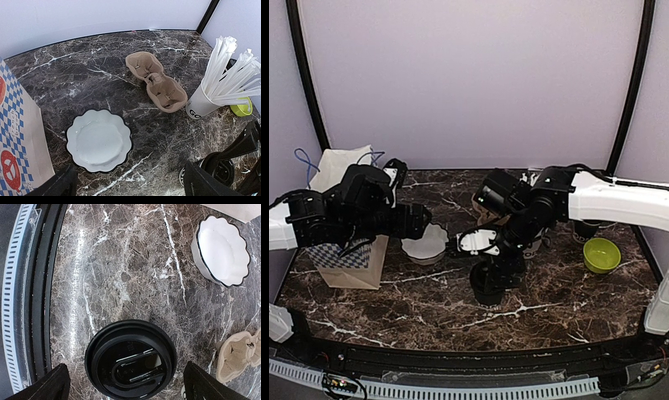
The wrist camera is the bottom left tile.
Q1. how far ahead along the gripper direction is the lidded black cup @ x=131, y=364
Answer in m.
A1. 0.014 m

